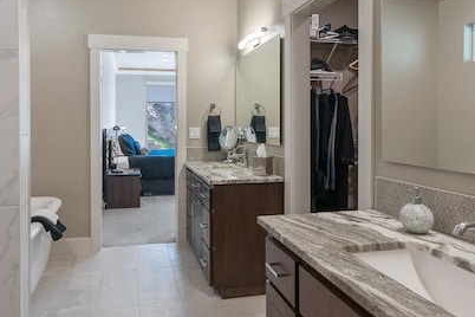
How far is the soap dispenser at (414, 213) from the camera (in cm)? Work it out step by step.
Opposite edges: (416, 186), (416, 234)
Real size ≈ 17.3 cm
Size in pixels = 234 - 186 = 48 px
Focal length ≈ 340 px
Distance from the camera = focal length * real size / size in pixels = 340 * 17.3 / 48 = 122.5 cm
